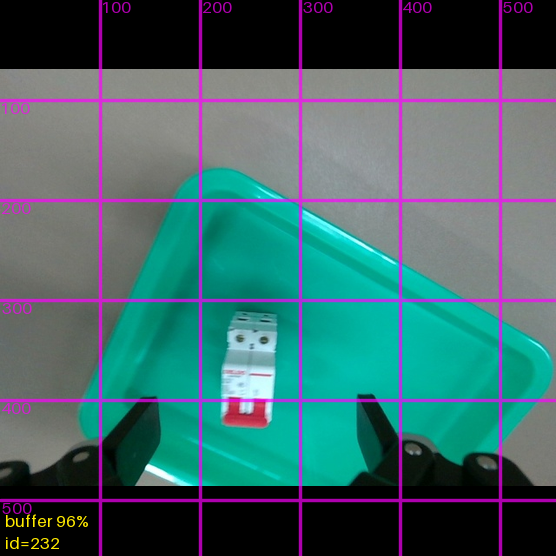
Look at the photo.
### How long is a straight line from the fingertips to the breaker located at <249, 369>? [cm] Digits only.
6.9

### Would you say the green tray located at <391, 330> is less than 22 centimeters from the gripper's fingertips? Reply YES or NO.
YES

